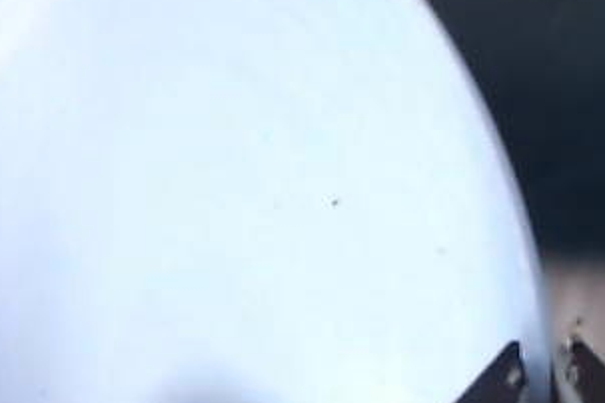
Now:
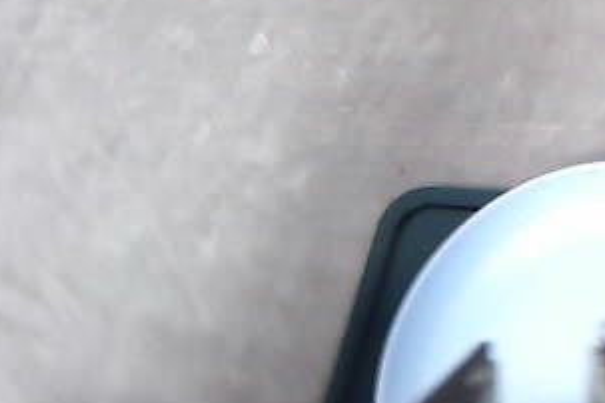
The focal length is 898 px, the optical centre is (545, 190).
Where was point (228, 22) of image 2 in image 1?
out of view
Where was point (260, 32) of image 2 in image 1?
out of view
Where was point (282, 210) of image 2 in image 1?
out of view
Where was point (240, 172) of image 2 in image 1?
out of view
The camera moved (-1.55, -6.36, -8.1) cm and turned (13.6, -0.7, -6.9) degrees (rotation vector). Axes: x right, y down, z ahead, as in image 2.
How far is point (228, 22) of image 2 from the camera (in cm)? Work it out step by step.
In image 1: out of view, so can't triangulate
Depth: about 58.5 cm
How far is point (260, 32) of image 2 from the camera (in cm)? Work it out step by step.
In image 1: out of view, so can't triangulate
Depth: about 56.8 cm
